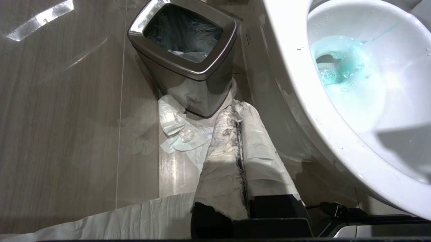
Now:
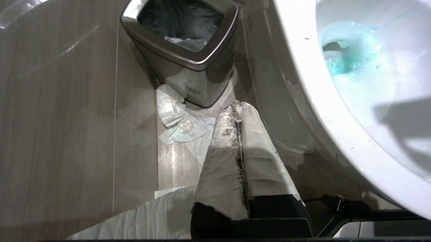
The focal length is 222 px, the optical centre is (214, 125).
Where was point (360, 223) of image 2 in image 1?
[356, 226]
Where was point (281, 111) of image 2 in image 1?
[279, 121]
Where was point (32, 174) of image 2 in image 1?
[46, 171]
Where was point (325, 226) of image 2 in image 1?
[324, 229]
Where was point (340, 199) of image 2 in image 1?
[337, 205]
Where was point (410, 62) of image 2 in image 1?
[398, 73]
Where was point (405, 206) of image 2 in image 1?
[394, 203]
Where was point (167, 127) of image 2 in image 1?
[168, 136]
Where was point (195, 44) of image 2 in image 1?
[196, 56]
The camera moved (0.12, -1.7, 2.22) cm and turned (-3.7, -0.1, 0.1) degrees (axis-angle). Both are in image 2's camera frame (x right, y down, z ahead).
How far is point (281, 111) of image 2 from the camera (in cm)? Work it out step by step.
Same point in image 1: (279, 121)
Lens distortion: small
Without the rotation = (279, 121) rotated by (3.7, 0.1, -0.1) degrees = (280, 107)
Disparity in y = 107 - 111 = -4 px, too small to triangulate
Depth by eye ≈ 71.9 cm
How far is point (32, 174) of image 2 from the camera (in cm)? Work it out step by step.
Same point in image 1: (46, 171)
Lens distortion: small
Without the rotation = (46, 171) rotated by (3.7, 0.1, -0.1) degrees = (49, 156)
Disparity in y = 156 - 174 = -18 px
Pixels from centre = 156 - 125 = 31 px
Depth = (focal length · move down - pixels from centre · move ahead) / disparity = (222 · (-1.7) - 31 · 2.22) / (-18) = (-377.4 - 68.82) / (-18) = -446.22 / (-18) = 24.8 cm
